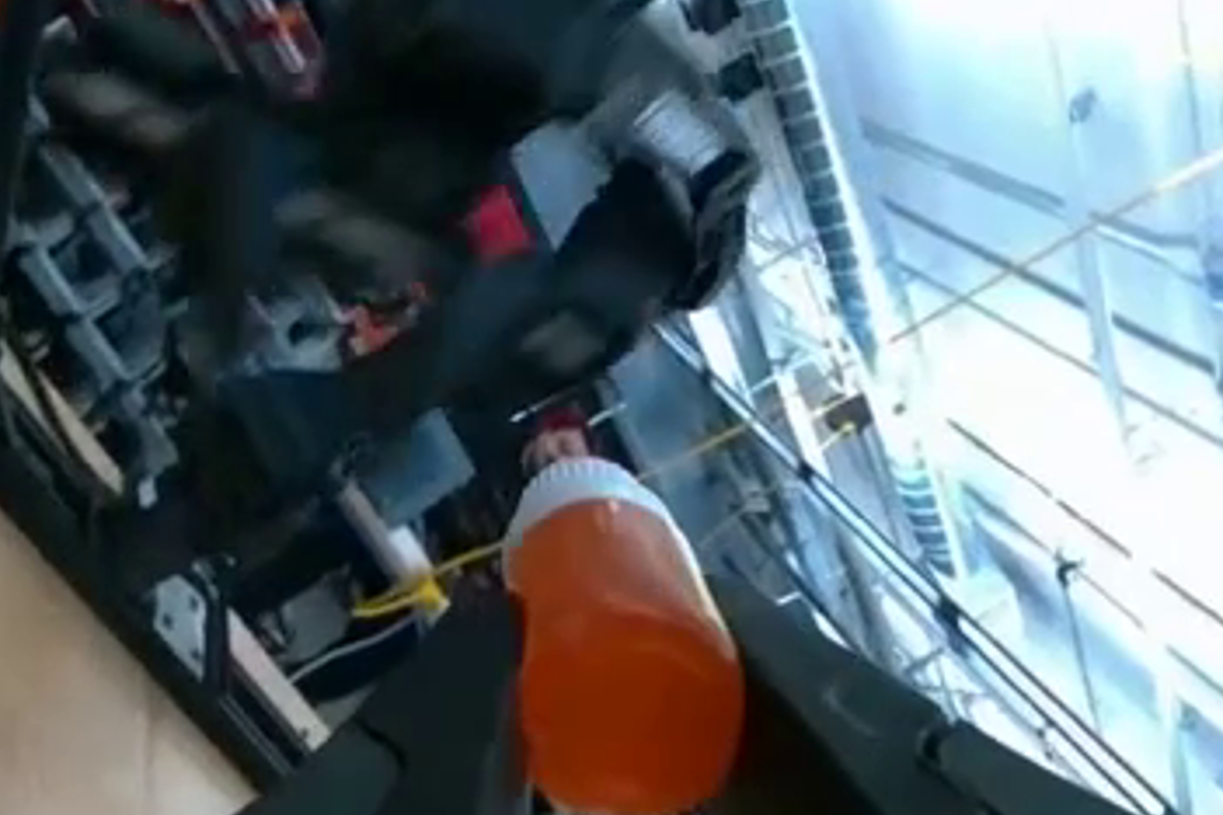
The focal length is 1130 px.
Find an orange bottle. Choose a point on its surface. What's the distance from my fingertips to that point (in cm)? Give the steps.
Where the fingertips would meet: at (611, 618), depth ≈ 10.9 cm
Orange bottle: at (628, 677), depth ≈ 8.6 cm
Ahead = object depth - fingertip depth = 8.6 - 10.9 = -2.3 cm
Right of the fingertips ≈ -0.1 cm
Down from the fingertips ≈ 0.1 cm
Distance = sqrt(ahead^2 + right^2 + down^2) = sqrt((-2.3)^2 + (-0.1)^2 + 0.1^2) = 2.3 cm
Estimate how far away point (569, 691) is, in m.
0.09
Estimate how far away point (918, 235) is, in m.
4.38
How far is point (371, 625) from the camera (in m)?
2.76
